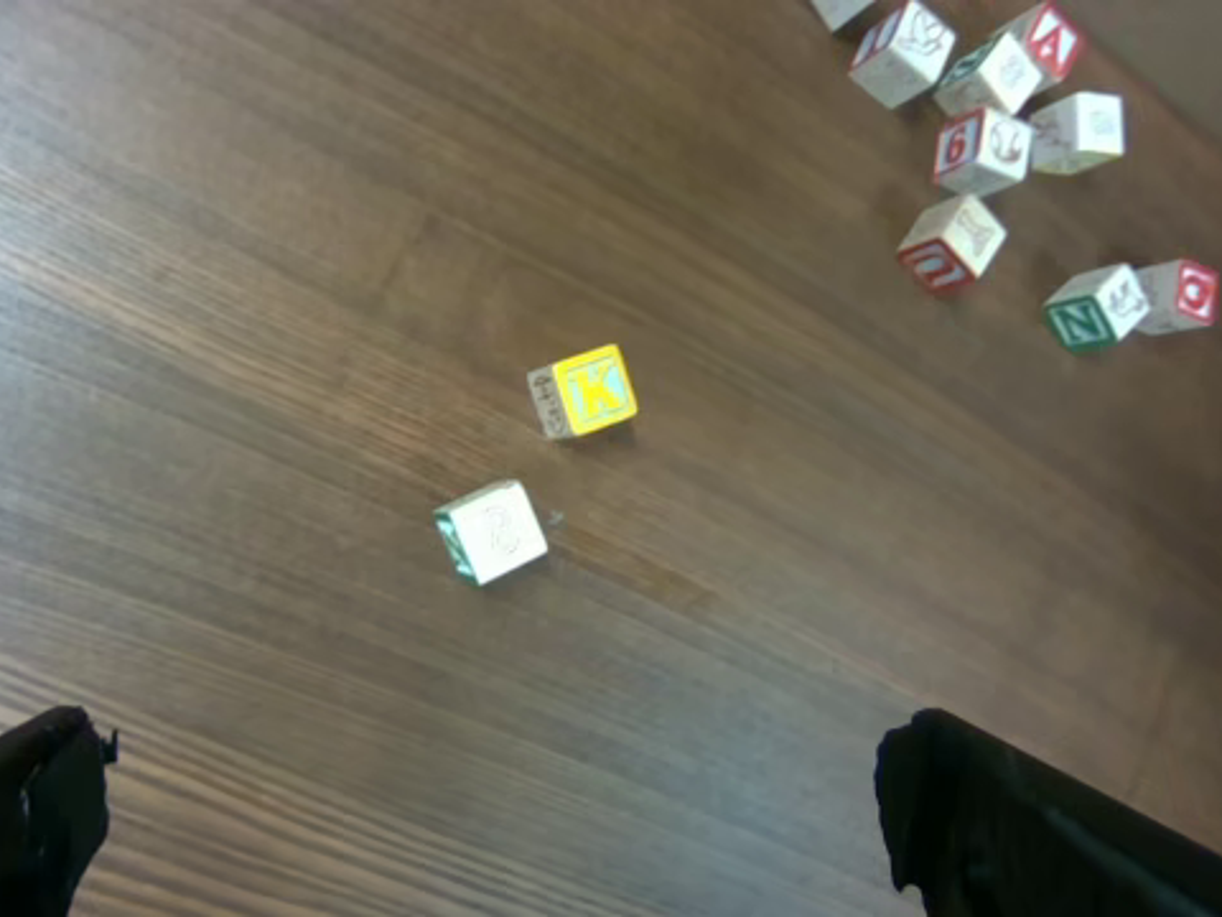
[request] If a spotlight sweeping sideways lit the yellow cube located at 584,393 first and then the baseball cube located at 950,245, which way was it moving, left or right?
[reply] right
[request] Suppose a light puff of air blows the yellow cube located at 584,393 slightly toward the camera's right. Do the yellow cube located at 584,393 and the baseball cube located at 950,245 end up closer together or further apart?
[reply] closer together
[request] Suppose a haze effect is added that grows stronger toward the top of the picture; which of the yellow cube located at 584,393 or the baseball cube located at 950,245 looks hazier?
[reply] the baseball cube
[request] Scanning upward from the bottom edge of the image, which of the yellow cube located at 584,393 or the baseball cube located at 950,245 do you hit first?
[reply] the yellow cube
